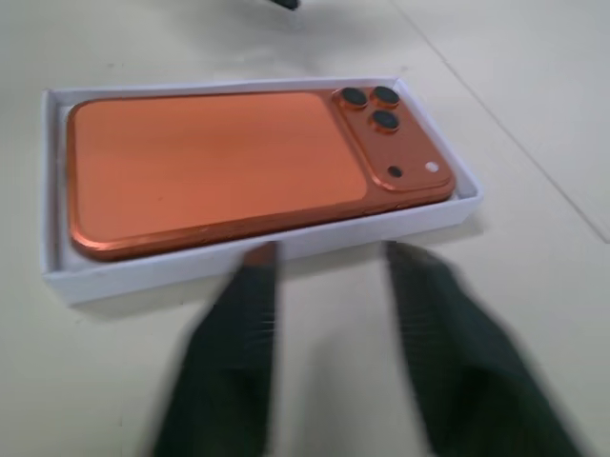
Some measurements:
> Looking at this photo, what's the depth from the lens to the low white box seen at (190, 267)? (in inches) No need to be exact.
~5 in.
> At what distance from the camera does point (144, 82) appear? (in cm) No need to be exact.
~20 cm.
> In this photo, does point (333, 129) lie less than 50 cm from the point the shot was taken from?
Yes.
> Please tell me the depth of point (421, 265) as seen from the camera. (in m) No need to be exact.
~0.08 m.
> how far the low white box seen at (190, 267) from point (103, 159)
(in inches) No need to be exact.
~2 in.
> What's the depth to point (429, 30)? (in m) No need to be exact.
~0.31 m.
